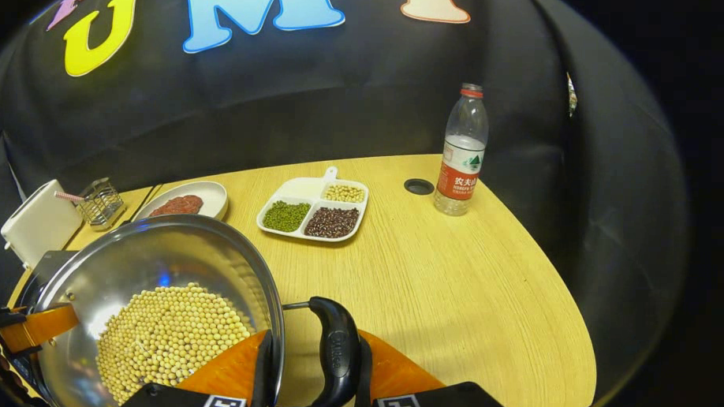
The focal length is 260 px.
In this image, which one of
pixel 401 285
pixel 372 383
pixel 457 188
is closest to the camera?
pixel 372 383

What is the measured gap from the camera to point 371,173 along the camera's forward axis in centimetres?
52.2

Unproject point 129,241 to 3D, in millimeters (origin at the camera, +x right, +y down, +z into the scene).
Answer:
(-235, 39, 175)

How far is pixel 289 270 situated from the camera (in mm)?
302

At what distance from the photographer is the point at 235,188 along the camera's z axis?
18.98 inches

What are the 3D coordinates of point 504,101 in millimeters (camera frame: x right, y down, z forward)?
(392, -309, 542)

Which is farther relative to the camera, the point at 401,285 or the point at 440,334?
the point at 401,285

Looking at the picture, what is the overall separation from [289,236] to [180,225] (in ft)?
0.609

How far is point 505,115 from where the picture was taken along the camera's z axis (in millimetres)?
562

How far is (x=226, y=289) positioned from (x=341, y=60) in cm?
52.3

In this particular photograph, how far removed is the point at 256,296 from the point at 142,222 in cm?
15.7

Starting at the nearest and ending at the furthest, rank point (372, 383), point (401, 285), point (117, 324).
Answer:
point (372, 383), point (117, 324), point (401, 285)

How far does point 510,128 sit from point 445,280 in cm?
54.3

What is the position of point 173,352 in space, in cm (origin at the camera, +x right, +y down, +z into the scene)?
(-15.0, 14.1, 13.0)

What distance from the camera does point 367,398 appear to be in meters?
0.065

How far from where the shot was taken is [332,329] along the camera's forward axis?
109mm

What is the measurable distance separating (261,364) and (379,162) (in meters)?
0.529

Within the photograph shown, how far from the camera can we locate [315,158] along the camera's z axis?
1.918 feet

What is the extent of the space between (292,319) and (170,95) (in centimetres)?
59.0

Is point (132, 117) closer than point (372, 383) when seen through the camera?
No

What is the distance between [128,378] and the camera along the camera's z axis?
89 mm

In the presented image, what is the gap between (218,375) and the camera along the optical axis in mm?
67

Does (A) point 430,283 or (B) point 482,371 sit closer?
(B) point 482,371
